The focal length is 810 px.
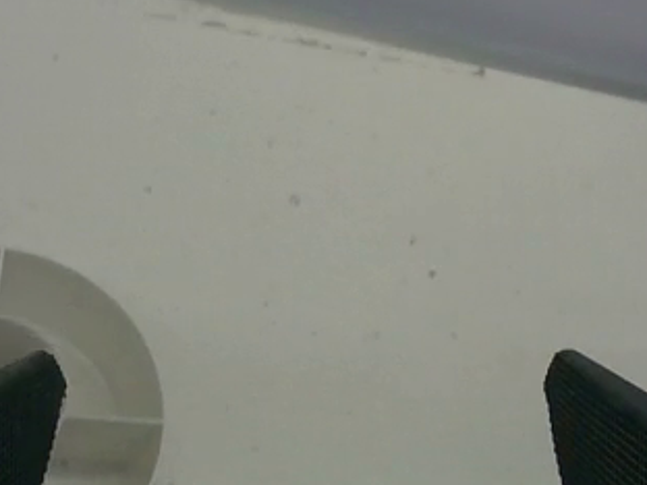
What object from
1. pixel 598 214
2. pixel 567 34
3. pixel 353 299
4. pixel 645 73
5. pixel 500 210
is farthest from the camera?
pixel 645 73

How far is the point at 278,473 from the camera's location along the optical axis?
0.448 metres

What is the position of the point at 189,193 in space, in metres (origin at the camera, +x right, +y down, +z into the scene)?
(-0.085, -0.030, 0.516)

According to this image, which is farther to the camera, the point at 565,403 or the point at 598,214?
the point at 598,214

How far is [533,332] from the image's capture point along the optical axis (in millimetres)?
572

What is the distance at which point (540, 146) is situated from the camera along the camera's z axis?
2.214ft

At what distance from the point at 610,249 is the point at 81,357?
1.450 ft

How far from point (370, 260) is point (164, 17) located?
226 millimetres

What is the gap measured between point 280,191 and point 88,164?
0.125 m

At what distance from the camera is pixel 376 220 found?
565mm

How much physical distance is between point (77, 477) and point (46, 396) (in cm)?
24.7

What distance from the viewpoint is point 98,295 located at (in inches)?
14.12

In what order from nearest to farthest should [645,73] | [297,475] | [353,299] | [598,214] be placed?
[297,475]
[353,299]
[598,214]
[645,73]

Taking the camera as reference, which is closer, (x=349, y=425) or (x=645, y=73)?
(x=349, y=425)

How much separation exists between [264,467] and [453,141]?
30.8 centimetres

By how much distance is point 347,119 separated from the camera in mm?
602

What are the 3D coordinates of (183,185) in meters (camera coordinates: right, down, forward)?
(-0.089, -0.036, 0.517)

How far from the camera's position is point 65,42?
536 millimetres

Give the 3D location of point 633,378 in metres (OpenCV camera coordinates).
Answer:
(0.229, 0.101, 0.589)

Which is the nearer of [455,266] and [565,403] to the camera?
[565,403]

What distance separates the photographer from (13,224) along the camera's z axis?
0.459 meters

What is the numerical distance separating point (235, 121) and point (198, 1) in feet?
0.363

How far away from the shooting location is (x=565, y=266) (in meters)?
0.617
